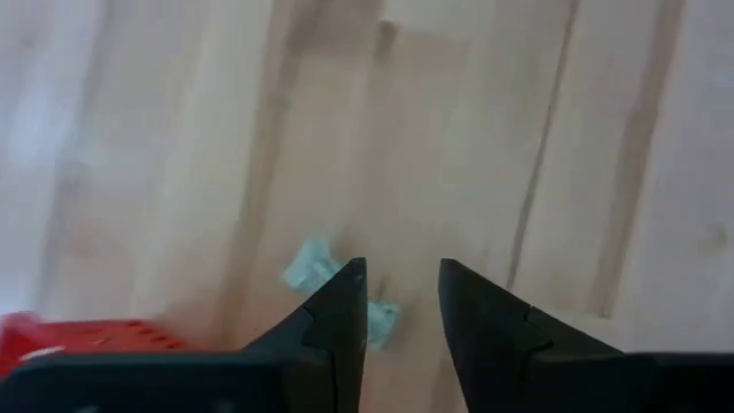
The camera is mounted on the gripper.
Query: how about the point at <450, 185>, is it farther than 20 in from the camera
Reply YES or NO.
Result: NO
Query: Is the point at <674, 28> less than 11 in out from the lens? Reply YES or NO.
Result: YES
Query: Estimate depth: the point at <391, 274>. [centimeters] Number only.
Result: 17.1
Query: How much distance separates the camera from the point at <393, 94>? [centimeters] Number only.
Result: 17.6
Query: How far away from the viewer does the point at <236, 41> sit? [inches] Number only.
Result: 7.4
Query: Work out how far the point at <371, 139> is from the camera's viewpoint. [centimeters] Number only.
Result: 17.6
